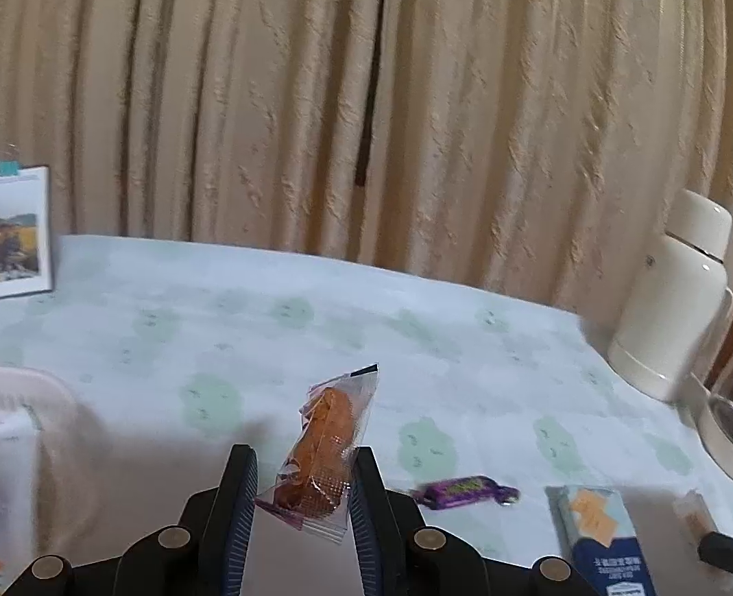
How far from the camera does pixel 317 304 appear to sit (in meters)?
0.44

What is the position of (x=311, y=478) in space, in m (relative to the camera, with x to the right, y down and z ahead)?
(-0.014, 0.049, 0.107)

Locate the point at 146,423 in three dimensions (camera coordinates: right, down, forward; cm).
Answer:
(-14.2, 8.0, 23.9)

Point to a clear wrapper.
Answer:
[322, 433]

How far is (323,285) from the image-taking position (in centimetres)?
47.2

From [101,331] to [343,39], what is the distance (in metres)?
0.72

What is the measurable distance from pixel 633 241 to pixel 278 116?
94.5cm

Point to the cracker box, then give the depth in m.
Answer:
(614, 549), 0.194 m

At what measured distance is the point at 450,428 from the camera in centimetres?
30.5

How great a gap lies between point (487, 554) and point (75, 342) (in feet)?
1.15

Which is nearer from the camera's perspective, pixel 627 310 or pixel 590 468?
pixel 590 468

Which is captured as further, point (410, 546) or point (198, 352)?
point (198, 352)

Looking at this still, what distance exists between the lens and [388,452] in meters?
0.27

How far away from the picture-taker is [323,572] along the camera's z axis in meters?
0.17

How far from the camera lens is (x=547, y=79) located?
33.23 inches

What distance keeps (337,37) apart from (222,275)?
59.6 centimetres

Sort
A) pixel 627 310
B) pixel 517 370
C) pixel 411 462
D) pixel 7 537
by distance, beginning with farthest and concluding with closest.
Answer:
pixel 627 310 > pixel 517 370 > pixel 411 462 > pixel 7 537

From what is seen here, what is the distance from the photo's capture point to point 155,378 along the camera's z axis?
28.2 centimetres

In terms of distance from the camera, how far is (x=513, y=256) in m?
1.03
